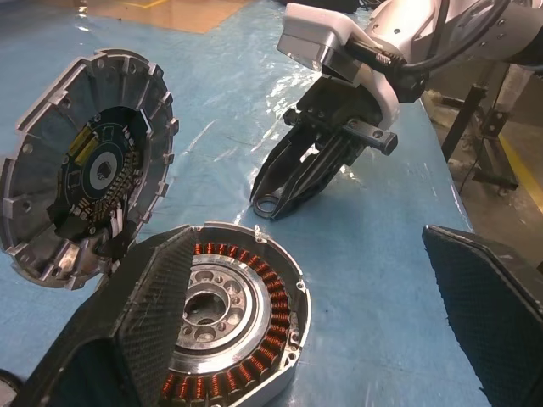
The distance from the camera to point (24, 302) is 169 mm.
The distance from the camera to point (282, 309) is 152 mm.
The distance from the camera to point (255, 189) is 245 mm.
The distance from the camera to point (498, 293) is 70 mm.
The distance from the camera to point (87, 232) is 131 mm.
